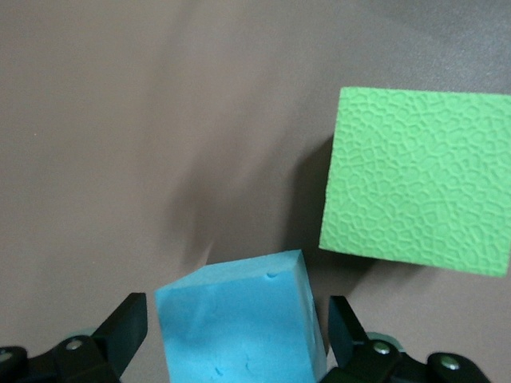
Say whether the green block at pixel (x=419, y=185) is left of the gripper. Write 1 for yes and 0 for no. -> 0
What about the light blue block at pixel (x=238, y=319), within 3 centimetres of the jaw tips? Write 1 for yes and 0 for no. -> 0
